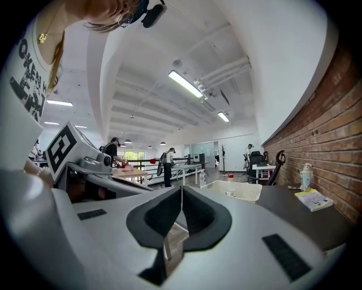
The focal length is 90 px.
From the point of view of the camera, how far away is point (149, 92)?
2.671m

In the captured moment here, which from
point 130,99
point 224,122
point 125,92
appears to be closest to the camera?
point 125,92

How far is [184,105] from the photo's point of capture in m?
3.868

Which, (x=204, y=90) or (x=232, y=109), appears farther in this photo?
(x=232, y=109)

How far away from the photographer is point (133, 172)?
5.970ft

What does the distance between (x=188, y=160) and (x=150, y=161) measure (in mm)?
2640

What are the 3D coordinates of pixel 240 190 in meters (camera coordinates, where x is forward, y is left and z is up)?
(0.512, -0.441, -0.352)

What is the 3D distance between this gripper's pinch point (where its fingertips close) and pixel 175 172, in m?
4.718

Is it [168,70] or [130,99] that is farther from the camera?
[130,99]

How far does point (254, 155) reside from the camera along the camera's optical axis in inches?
106.64

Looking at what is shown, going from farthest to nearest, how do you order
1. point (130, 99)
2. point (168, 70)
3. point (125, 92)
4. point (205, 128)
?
1. point (205, 128)
2. point (130, 99)
3. point (125, 92)
4. point (168, 70)

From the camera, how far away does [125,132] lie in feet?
18.699

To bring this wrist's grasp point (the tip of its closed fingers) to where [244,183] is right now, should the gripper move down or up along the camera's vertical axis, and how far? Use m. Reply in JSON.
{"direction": "down", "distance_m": 0.240}

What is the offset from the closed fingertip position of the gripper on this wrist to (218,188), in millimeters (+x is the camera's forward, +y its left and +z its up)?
(546, -317, -334)

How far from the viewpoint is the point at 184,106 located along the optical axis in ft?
12.855

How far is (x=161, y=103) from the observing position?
3860 millimetres

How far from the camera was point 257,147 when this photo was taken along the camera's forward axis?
12.479 feet

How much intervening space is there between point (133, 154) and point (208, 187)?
6.291 metres

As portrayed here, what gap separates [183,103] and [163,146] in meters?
3.544

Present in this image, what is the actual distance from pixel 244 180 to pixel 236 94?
3.441 meters

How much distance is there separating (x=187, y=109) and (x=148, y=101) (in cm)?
193.9

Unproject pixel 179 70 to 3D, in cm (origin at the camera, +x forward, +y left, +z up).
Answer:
(181.0, 8.1, 189.4)

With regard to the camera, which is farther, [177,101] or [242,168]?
[242,168]

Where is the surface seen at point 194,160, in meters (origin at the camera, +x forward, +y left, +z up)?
(4.726, -0.721, -0.937)

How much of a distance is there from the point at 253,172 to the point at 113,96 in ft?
20.176

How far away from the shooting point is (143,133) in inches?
249.65

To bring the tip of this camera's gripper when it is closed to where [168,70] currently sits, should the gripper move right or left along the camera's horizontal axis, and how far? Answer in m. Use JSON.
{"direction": "left", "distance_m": 0.366}
